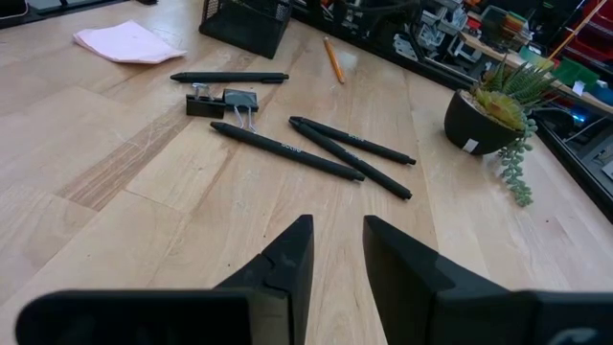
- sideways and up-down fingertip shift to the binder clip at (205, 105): 102mm left, then 16mm up.
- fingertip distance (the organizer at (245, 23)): 436mm.
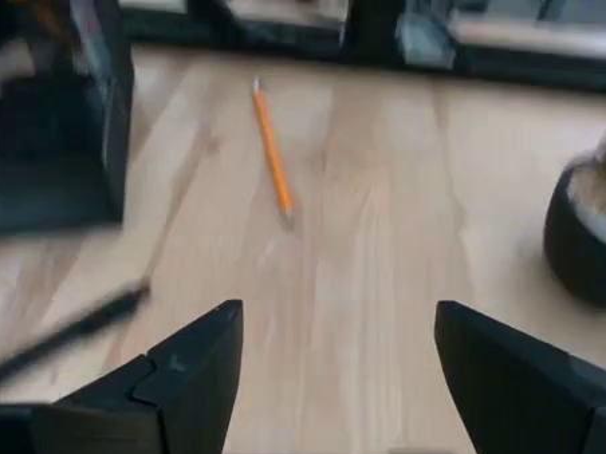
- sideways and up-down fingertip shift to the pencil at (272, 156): 29mm left, then 3mm up.
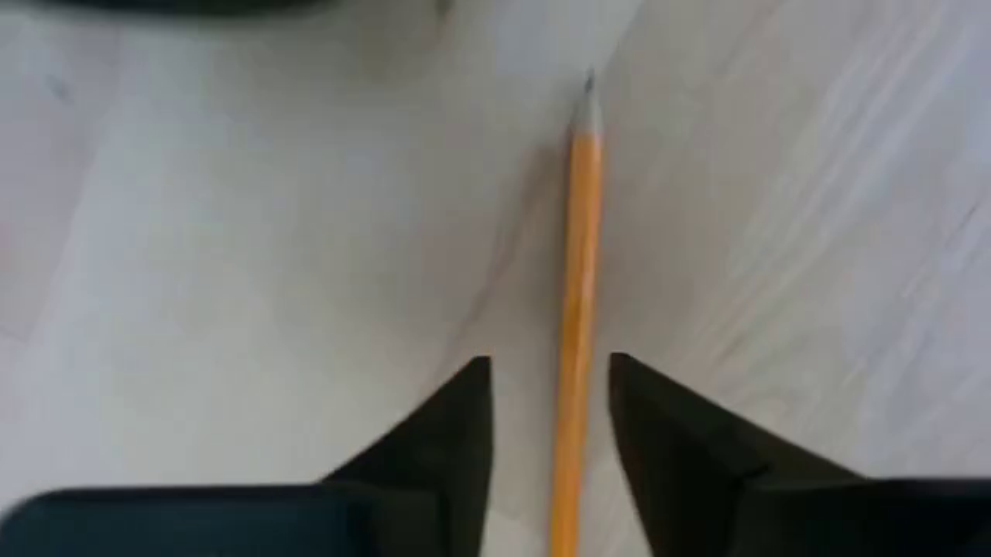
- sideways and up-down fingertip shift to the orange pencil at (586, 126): 8mm right, then 51mm up.
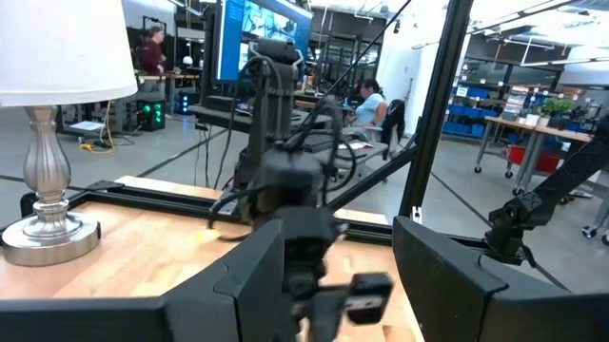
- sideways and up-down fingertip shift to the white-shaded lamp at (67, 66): 311mm left, then 53mm up.
